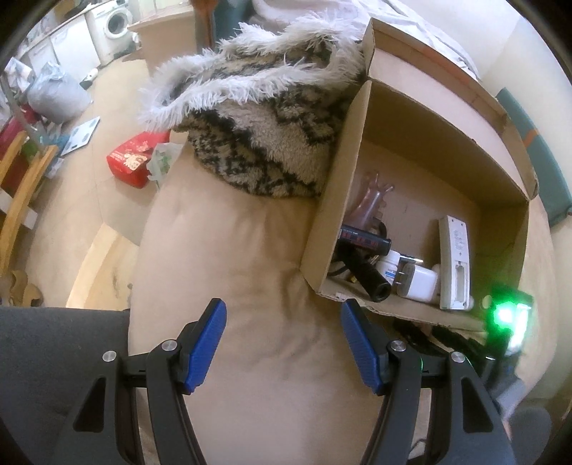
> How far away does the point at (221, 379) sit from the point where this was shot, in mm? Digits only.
184
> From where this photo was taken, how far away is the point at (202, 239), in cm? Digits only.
22.7
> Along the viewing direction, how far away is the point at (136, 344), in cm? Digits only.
18.1
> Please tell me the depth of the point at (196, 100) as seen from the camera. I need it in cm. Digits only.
19.1
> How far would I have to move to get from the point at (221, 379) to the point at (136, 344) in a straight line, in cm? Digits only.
10.1
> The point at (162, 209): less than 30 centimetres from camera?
yes
